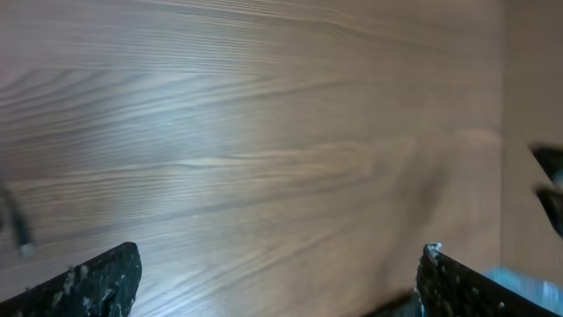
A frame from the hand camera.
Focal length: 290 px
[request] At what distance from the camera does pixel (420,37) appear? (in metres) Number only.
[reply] 0.64
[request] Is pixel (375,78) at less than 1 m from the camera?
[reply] yes
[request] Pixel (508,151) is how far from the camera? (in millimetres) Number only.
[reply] 845
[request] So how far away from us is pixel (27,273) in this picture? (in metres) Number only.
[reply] 0.33
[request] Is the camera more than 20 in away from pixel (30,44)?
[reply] no
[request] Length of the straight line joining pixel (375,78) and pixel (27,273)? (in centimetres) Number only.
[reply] 62
